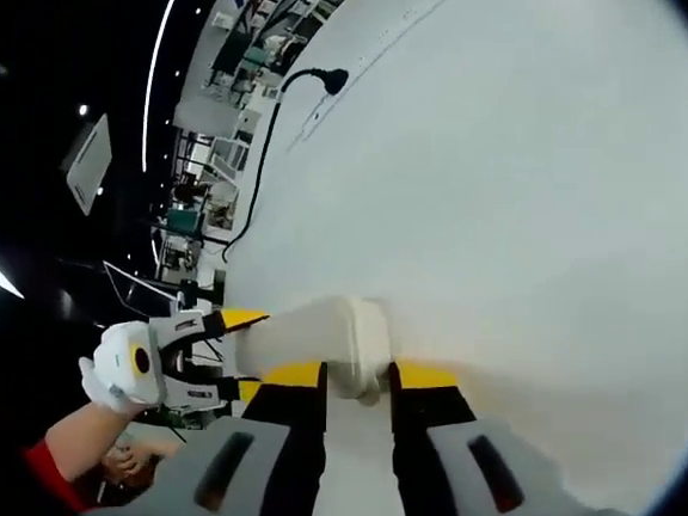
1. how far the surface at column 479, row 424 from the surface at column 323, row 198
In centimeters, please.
Around 21.5 centimeters
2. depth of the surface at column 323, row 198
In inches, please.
Around 9.2 inches
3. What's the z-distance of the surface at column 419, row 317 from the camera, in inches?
Around 4.8 inches
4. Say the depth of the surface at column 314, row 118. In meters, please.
Around 0.303 meters
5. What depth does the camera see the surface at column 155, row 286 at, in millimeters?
Around 536 millimeters
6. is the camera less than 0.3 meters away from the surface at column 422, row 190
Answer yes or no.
Yes
